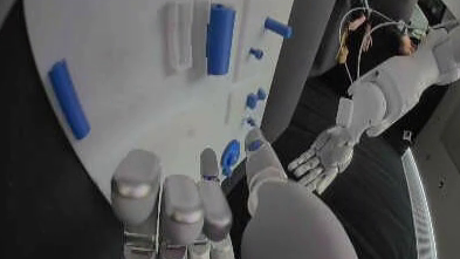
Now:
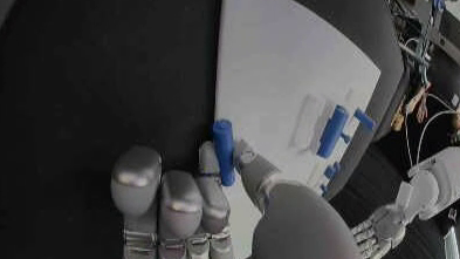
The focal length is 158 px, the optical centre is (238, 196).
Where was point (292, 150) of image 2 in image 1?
[175, 79]
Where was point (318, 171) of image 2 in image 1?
[236, 103]
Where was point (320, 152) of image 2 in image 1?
[211, 70]
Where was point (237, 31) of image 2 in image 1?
out of view
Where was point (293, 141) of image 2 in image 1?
[168, 66]
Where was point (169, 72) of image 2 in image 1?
out of view
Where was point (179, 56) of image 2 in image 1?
out of view
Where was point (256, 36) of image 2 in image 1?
out of view
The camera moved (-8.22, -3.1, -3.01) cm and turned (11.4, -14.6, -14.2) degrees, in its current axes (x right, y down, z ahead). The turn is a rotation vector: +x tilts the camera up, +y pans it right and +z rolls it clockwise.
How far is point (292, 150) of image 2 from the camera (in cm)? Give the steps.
Match in image 1: (175, 79)
Lens distortion: too large to triangulate
Depth by eye ≈ 20.8 cm
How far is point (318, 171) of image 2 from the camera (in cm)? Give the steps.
Match in image 1: (236, 103)
Lens distortion: too large to triangulate
Depth by eye ≈ 32.0 cm
